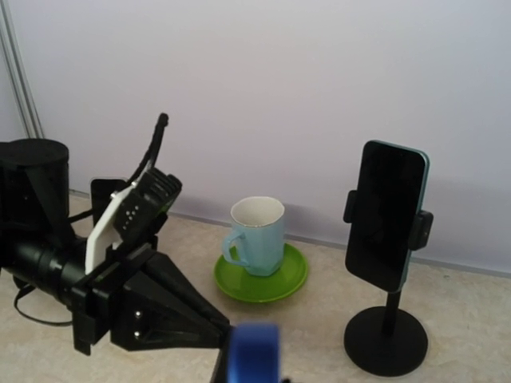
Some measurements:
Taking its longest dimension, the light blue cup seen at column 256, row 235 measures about 12.4 centimetres.
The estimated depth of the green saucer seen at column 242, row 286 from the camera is 63.1 centimetres.
